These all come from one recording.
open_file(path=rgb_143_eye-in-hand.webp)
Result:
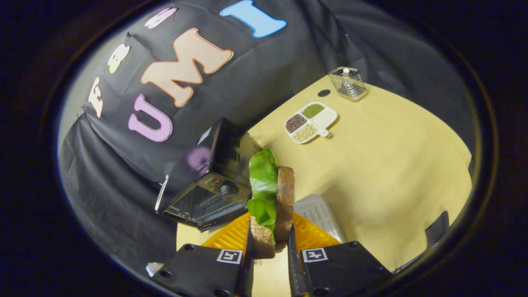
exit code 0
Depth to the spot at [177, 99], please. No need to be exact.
It's 555 mm away.
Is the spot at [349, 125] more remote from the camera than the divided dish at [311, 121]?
no
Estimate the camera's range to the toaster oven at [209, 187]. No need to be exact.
It's roughly 245 mm from the lens.
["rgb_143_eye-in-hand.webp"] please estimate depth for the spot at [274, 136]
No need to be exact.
Estimated at 489 mm.
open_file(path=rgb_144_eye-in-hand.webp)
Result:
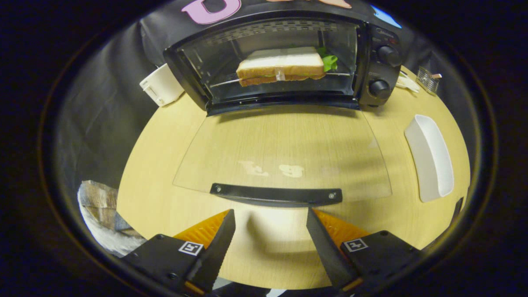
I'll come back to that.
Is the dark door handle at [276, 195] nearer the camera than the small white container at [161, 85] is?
yes
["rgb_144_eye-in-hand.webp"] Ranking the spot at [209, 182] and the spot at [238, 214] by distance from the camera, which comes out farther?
I think the spot at [209, 182].
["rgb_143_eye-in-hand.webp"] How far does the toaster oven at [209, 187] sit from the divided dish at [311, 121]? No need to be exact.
I'd say 332 mm.
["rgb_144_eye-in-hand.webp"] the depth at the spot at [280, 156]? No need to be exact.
193 mm from the camera.
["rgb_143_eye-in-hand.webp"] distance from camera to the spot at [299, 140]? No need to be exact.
Approximately 386 mm.
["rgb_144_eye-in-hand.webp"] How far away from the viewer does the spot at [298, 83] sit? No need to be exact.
227 mm or so.
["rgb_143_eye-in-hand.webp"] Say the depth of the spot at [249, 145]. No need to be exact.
It's roughly 381 mm from the lens.
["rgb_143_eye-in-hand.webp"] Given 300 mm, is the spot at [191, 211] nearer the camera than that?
no
